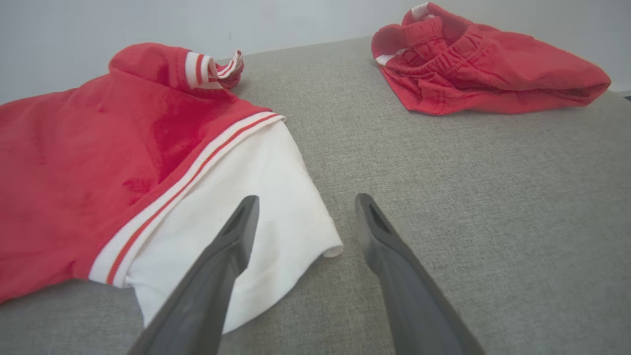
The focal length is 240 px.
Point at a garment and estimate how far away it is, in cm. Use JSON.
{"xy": [459, 65], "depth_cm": 16.8}
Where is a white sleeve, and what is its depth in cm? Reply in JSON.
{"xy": [262, 169], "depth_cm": 15.8}
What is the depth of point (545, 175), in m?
0.146
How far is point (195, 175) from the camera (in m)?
0.152
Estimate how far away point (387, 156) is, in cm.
16.4
